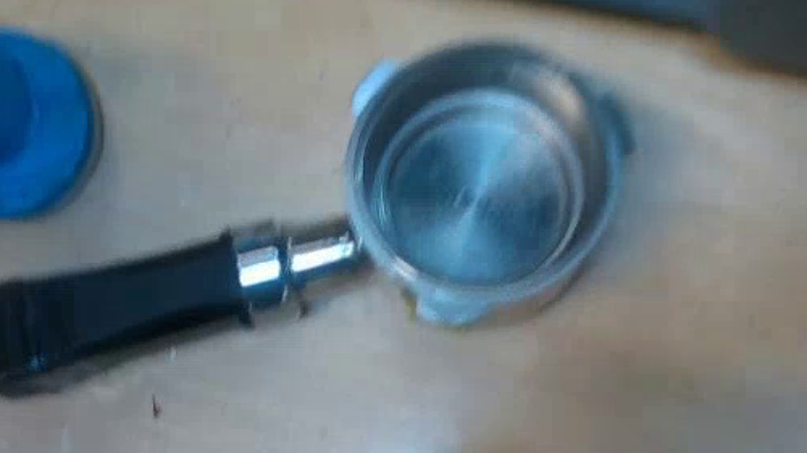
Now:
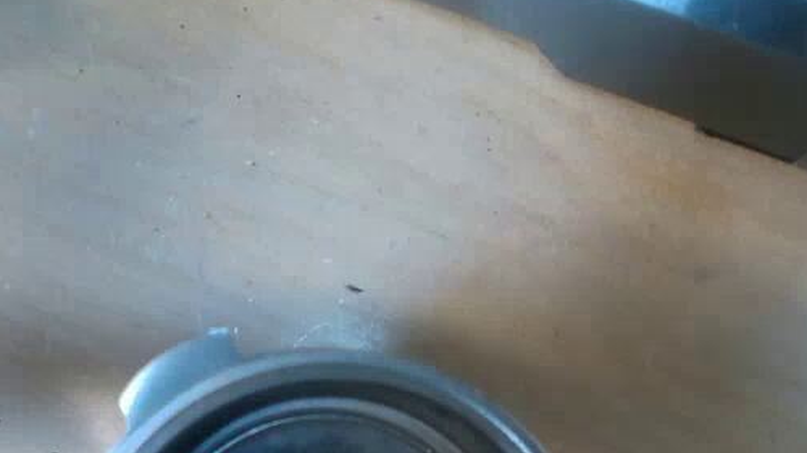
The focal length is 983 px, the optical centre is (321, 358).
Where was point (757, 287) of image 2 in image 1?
out of view
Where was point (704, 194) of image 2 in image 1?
out of view
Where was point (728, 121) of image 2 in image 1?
out of view
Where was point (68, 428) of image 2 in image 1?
out of view
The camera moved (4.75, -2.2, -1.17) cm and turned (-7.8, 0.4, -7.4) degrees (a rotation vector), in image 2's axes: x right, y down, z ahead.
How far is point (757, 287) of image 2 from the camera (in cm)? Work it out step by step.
Same point in image 1: out of view, so can't triangulate
Estimated depth ≈ 24.1 cm
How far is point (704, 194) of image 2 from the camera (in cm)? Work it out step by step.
Same point in image 1: out of view, so can't triangulate
Estimated depth ≈ 24.3 cm
